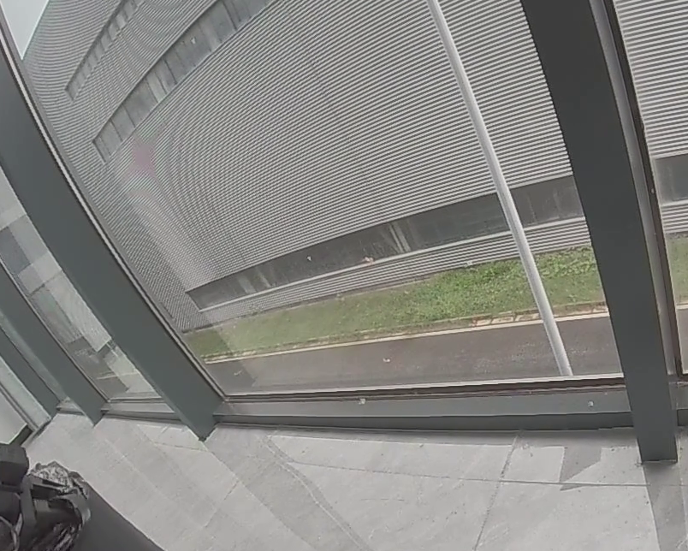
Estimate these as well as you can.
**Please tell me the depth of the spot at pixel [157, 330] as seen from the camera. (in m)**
1.52

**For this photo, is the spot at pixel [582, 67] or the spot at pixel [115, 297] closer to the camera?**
spot at pixel [582, 67]

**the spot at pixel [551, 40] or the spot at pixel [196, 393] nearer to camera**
spot at pixel [551, 40]

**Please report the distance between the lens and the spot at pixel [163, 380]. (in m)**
1.51

